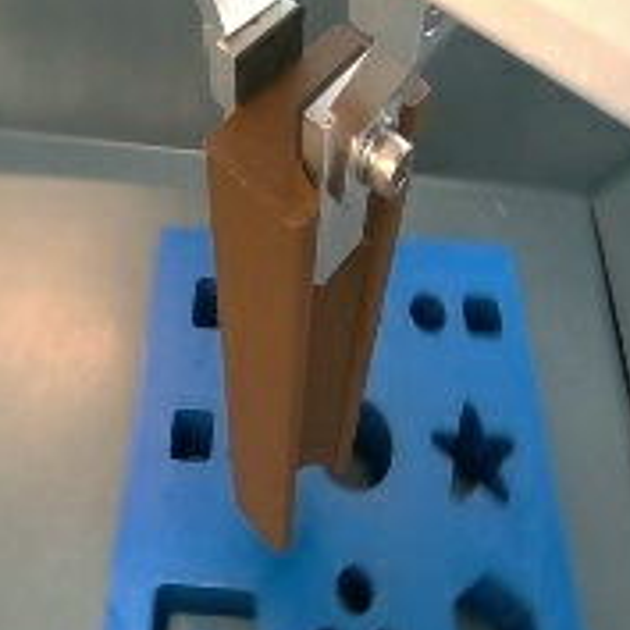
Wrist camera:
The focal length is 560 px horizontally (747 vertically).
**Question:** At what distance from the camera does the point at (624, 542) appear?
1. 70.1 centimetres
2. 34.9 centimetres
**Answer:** 2

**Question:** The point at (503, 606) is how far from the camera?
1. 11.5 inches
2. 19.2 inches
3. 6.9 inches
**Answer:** 1

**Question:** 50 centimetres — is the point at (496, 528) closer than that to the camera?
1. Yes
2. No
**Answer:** 1

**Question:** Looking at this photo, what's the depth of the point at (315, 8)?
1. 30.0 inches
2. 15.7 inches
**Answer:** 2

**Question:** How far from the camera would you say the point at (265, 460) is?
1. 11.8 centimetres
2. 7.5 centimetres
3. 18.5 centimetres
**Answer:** 3

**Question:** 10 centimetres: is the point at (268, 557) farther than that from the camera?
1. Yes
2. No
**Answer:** 1

